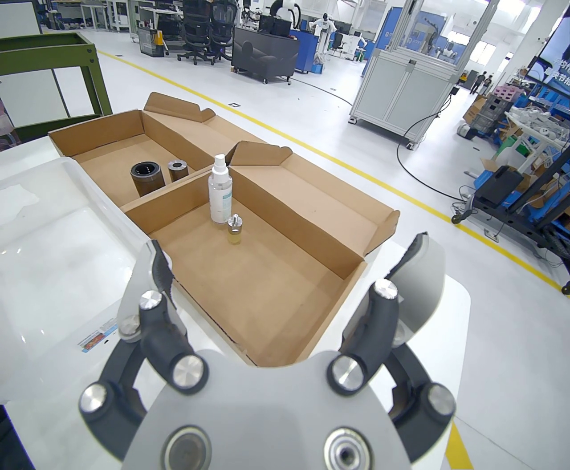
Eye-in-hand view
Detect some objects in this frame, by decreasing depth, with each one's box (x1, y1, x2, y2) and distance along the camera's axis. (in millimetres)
1. black office chair: [332, 32, 343, 57], 6241 mm
2. blue cabinet: [290, 30, 318, 73], 3816 mm
3. black office chair: [210, 0, 238, 65], 3173 mm
4. black office chair: [177, 0, 212, 65], 3032 mm
5. white machine cabinet: [349, 0, 499, 150], 2329 mm
6. open cardboard box: [49, 93, 263, 207], 505 mm
7. dark metal cylinder: [168, 160, 189, 182], 431 mm
8. open cardboard box: [122, 142, 399, 366], 387 mm
9. dark metal cylinder: [130, 162, 165, 197], 375 mm
10. small glass bottle: [228, 214, 243, 245], 365 mm
11. white spray bottle: [208, 154, 232, 225], 350 mm

